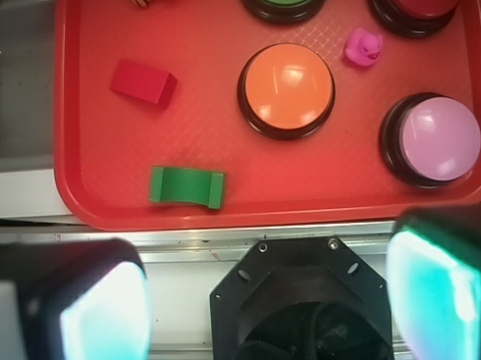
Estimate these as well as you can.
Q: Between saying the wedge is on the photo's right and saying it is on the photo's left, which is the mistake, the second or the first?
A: The first.
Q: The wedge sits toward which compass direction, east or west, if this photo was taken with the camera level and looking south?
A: East.
